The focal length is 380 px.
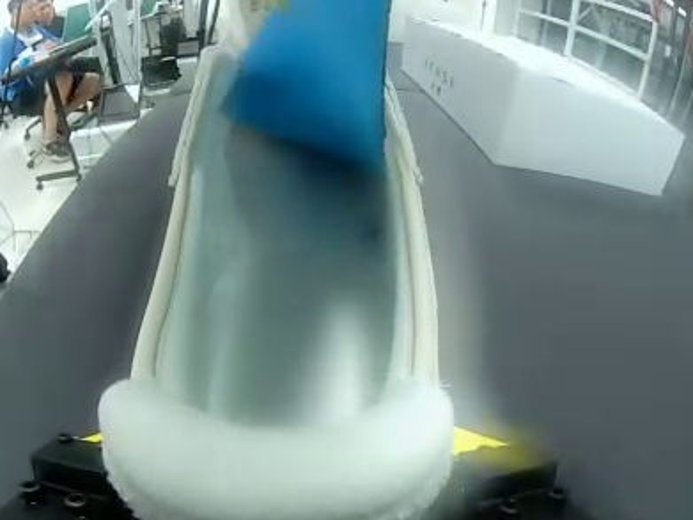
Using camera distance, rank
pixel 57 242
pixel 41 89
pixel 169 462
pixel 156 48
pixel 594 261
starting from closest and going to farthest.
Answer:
pixel 169 462, pixel 57 242, pixel 594 261, pixel 41 89, pixel 156 48

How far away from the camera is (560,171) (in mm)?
342

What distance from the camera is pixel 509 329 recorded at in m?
0.19

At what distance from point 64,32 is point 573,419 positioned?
2.43m

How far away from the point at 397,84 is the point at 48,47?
6.657 feet

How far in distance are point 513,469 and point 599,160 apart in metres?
0.39

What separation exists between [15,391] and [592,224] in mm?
430

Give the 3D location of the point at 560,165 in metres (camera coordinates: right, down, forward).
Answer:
(0.227, -0.100, 0.339)

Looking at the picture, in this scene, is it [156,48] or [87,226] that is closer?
[87,226]

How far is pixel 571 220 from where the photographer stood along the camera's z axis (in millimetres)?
280

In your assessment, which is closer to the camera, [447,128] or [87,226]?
[87,226]

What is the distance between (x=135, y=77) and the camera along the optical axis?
1.68 metres

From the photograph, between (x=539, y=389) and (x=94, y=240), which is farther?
(x=94, y=240)

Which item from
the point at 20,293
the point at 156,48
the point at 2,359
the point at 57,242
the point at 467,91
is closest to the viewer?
the point at 2,359

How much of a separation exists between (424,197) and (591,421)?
191 millimetres

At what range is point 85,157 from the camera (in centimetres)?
154.8

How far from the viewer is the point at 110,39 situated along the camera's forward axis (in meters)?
1.46

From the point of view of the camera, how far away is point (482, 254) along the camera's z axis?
0.762ft

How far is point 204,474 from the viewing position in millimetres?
51

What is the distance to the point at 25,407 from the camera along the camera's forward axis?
12.0 cm

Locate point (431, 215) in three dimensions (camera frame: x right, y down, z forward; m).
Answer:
(0.060, -0.031, 0.258)

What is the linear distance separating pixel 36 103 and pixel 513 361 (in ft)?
8.14

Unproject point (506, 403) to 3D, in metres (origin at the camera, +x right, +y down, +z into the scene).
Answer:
(0.076, 0.065, 0.154)
